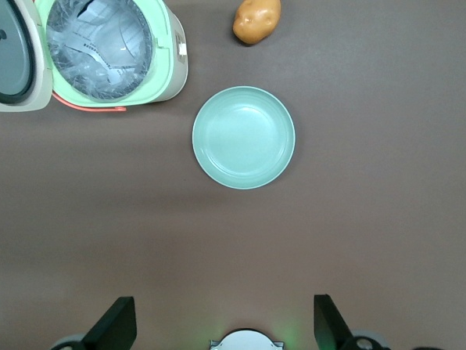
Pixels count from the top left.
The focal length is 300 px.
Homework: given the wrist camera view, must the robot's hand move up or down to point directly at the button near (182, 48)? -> Up.
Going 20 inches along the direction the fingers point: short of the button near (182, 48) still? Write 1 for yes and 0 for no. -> 0
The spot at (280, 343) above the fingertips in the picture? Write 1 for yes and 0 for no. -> 0.
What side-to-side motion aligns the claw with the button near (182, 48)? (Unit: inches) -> Left: 3.6 inches.
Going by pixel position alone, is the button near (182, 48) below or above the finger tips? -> Above.
